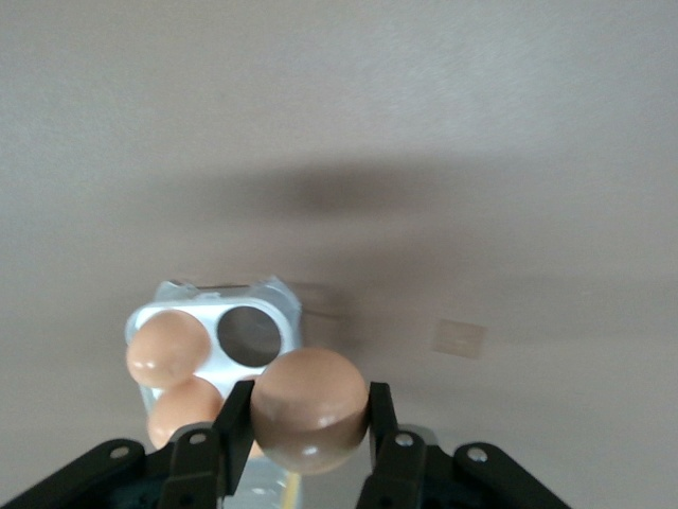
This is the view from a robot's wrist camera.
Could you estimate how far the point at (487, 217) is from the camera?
Around 231 mm.
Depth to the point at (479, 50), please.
Estimated at 208 mm.
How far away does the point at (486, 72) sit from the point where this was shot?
Roughly 211 mm from the viewpoint.
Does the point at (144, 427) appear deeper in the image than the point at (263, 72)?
yes
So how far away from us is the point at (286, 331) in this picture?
237 mm from the camera.
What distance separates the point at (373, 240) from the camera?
About 244 mm from the camera.
